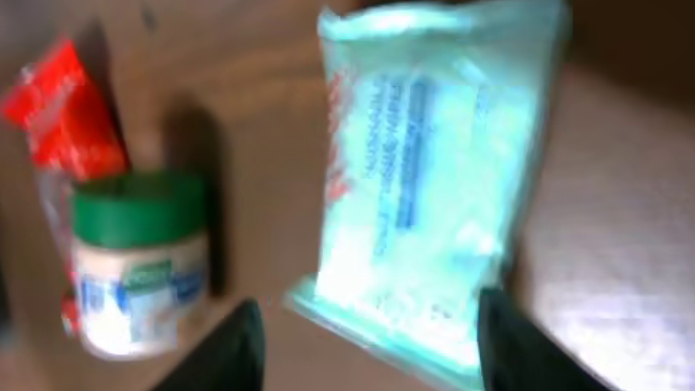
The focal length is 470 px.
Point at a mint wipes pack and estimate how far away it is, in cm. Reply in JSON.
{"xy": [439, 67], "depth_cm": 15.5}
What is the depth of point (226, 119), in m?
0.248
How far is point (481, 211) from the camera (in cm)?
15.9
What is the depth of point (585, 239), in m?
0.148
